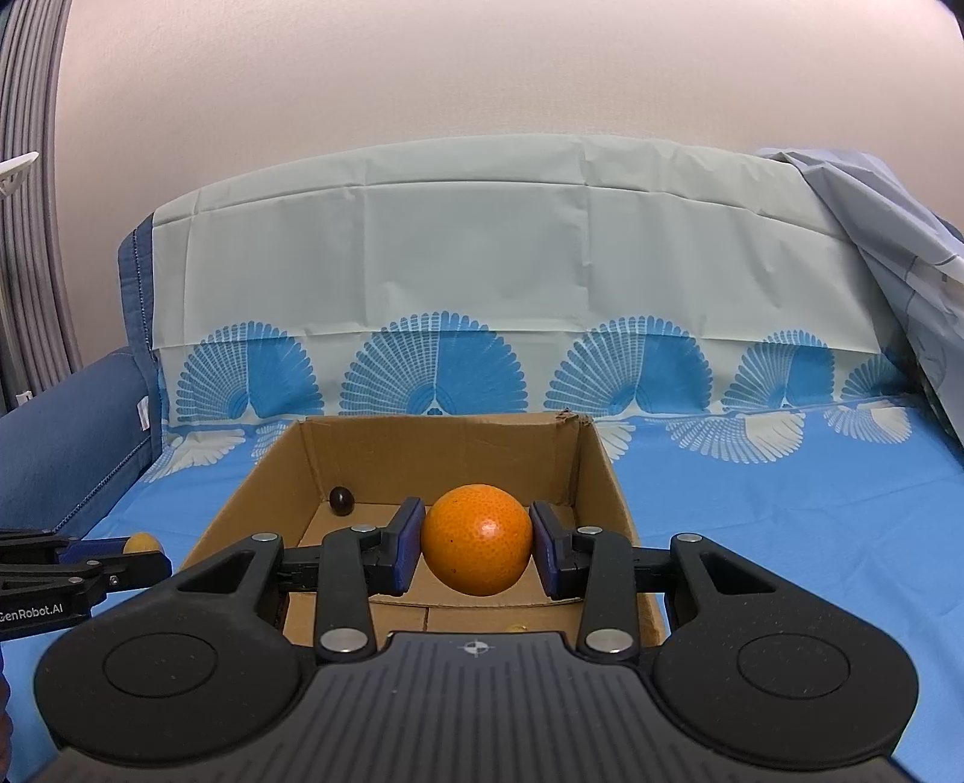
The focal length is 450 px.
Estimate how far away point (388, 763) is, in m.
0.035
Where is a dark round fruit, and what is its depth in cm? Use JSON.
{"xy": [339, 499], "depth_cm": 43.8}
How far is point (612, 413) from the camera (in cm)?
66.7
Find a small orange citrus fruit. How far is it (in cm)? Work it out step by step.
Pixel: (476, 531)
Endpoints: (427, 514), (526, 564)
Size in pixels = sqrt((526 - 427)^2 + (564 - 514)^2) = 111 px
Real size ≈ 3.1 cm
Distance from the camera = focal length * real size / size in pixels = 450 * 3.1 / 111 = 12.6 cm
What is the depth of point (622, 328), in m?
0.635
